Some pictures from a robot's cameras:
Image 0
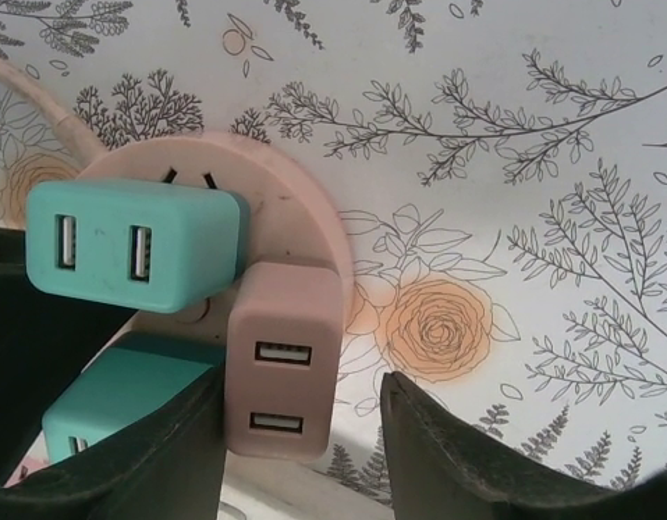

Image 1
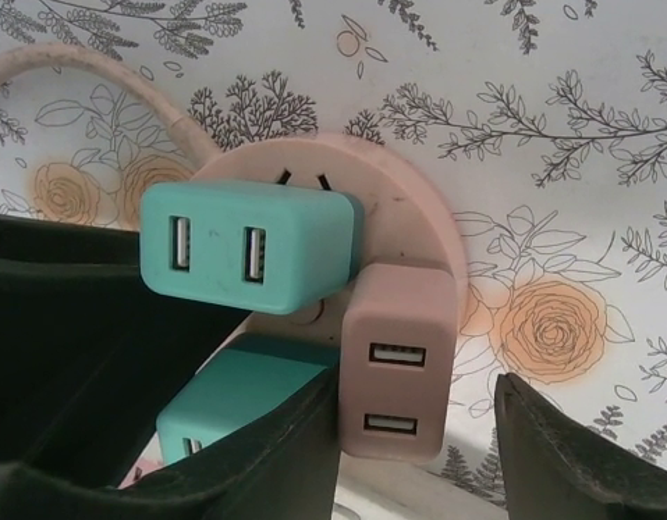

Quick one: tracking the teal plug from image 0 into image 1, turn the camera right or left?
Right
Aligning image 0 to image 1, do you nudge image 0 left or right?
Right
